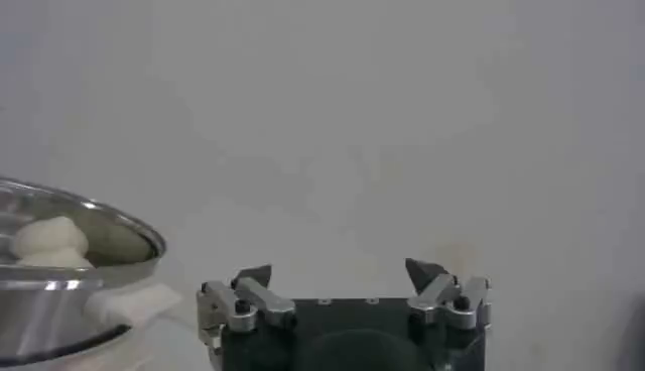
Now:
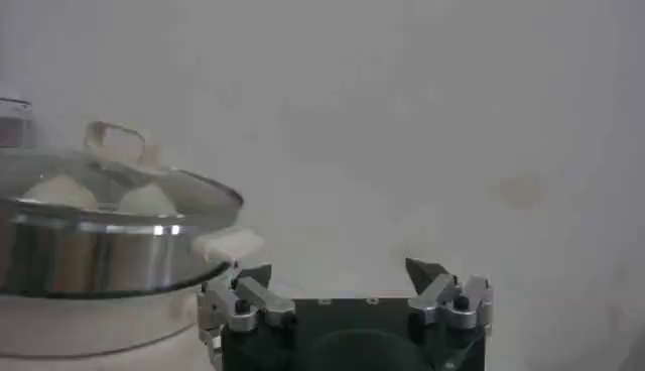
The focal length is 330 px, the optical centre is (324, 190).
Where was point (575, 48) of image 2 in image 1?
[504, 134]
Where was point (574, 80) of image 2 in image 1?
[503, 161]
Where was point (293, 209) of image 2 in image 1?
[229, 254]
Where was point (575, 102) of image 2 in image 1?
[503, 181]
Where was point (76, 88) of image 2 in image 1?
[1, 94]
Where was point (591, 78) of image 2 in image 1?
[516, 162]
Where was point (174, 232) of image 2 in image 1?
[70, 287]
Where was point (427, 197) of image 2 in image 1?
[365, 255]
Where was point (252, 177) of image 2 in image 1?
[189, 216]
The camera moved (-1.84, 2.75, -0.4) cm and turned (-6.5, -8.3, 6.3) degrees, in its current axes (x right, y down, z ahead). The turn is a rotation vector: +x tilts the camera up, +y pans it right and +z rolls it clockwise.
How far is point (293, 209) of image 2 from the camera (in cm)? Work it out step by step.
In image 1: (229, 254)
Lens distortion: small
With the camera's turn undone = (229, 254) rotated by (6.5, 8.3, -6.3) degrees = (285, 222)
Shift in y = 222 - 209 = 13 px
Pixels from centre = 222 - 190 = 32 px
Depth = (focal length * move down - pixels from centre * move ahead) / shift = (330 * 2.75 - 32 * (-0.4)) / 13 = (907.5 - (-12.8)) / 13 = 920.3 / 13 = 70.8 cm
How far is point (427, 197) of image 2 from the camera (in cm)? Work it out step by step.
In image 1: (365, 255)
Lens distortion: small
With the camera's turn undone = (365, 255) rotated by (6.5, 8.3, -6.3) degrees = (419, 211)
Shift in y = 211 - 197 = 14 px
Pixels from centre = 211 - 190 = 21 px
Depth = (focal length * move down - pixels from centre * move ahead) / shift = (330 * 2.75 - 21 * (-0.4)) / 14 = (907.5 - (-8.4)) / 14 = 915.9 / 14 = 65.4 cm
